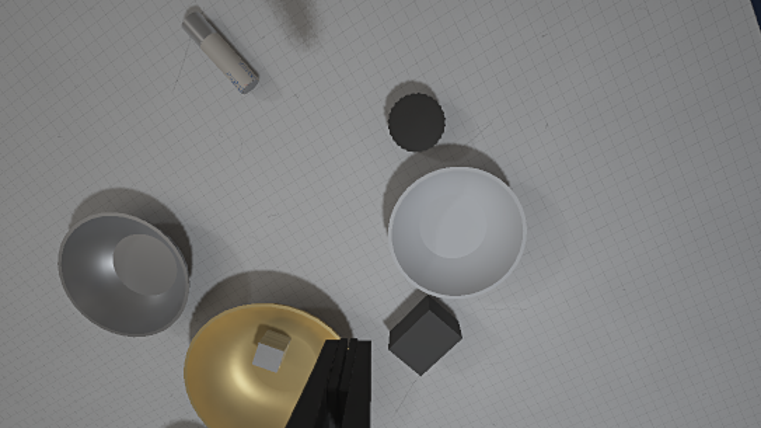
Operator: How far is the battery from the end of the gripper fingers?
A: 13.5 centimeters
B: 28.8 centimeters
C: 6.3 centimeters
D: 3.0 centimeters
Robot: B: 28.8 centimeters
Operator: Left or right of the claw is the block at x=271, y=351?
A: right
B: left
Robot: B: left
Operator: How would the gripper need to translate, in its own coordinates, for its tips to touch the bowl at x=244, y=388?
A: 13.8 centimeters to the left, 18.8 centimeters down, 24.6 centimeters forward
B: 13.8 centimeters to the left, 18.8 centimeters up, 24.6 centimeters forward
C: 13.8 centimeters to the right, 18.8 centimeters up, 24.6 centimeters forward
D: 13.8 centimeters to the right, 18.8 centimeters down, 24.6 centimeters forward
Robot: A: 13.8 centimeters to the left, 18.8 centimeters down, 24.6 centimeters forward
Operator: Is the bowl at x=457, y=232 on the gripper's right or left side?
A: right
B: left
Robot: A: right
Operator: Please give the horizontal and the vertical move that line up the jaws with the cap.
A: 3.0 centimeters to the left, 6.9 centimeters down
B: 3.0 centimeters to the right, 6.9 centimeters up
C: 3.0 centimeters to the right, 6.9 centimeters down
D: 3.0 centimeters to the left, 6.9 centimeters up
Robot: B: 3.0 centimeters to the right, 6.9 centimeters up
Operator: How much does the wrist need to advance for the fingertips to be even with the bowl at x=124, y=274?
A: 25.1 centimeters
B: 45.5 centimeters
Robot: A: 25.1 centimeters
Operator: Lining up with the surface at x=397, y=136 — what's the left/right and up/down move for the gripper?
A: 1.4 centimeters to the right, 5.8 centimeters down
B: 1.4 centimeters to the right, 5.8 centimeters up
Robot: B: 1.4 centimeters to the right, 5.8 centimeters up
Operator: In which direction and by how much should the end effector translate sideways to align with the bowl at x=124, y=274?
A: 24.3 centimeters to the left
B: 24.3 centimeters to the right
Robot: A: 24.3 centimeters to the left
